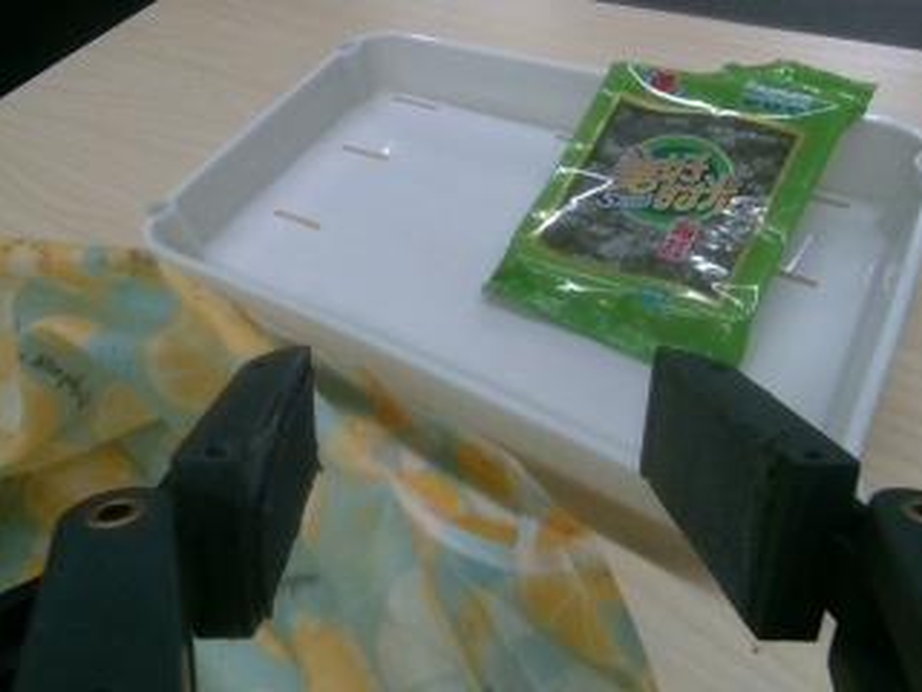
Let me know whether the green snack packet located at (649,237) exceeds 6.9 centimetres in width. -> Yes
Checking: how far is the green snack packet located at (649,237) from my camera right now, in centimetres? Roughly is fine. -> 27 centimetres
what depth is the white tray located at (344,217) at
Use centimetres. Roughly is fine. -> 34 centimetres
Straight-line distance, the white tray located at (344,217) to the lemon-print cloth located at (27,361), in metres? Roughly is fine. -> 0.18 metres
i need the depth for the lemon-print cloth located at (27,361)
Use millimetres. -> 206 millimetres
